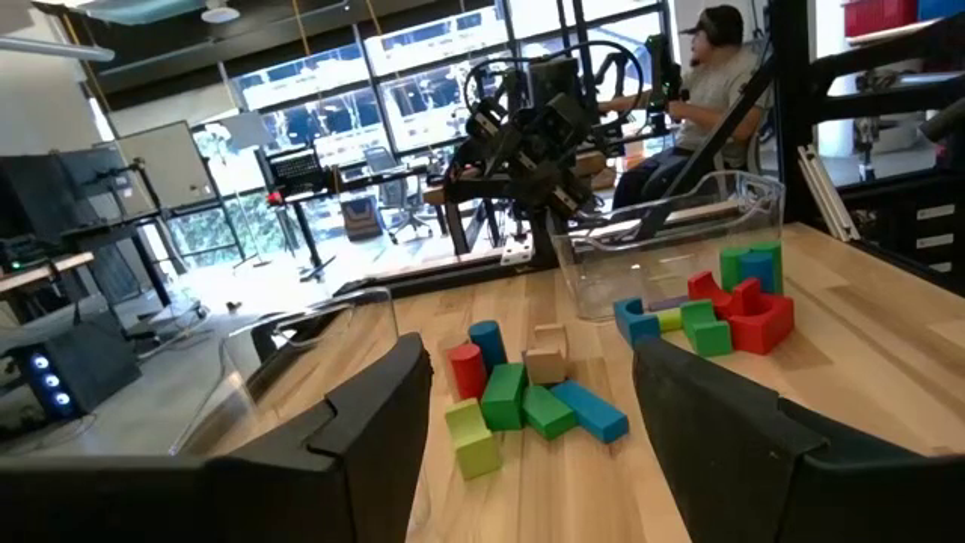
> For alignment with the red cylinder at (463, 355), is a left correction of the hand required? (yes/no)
Yes
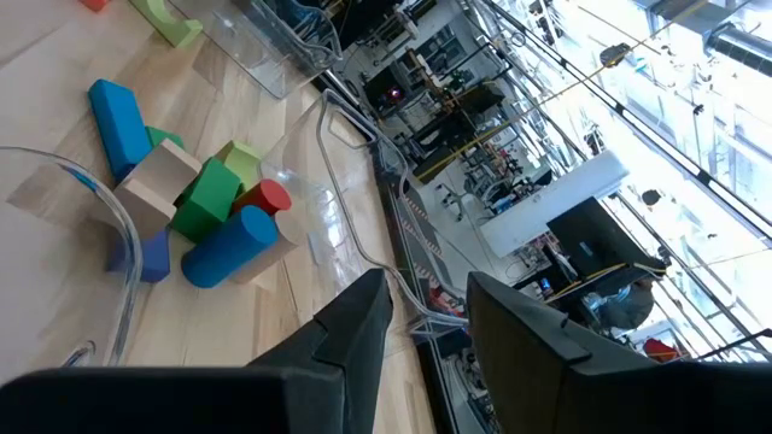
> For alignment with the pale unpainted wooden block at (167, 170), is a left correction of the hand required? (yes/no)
Yes
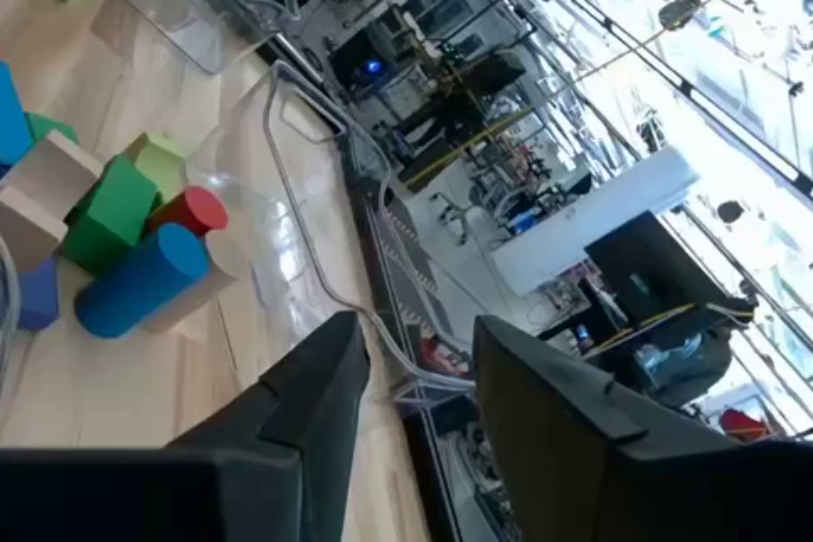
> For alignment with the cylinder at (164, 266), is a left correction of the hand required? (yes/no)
Yes
